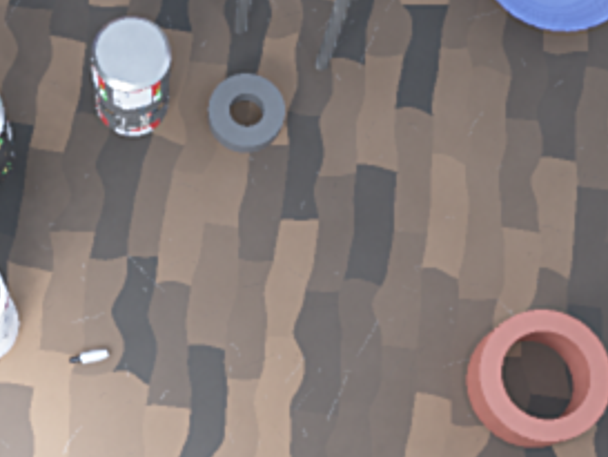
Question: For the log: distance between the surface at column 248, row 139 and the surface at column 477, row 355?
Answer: 10.9 inches.

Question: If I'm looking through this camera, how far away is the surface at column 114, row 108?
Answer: 46.1 inches.

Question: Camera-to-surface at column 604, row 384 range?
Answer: 46.3 inches.

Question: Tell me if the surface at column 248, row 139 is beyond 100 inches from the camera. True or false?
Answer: False.

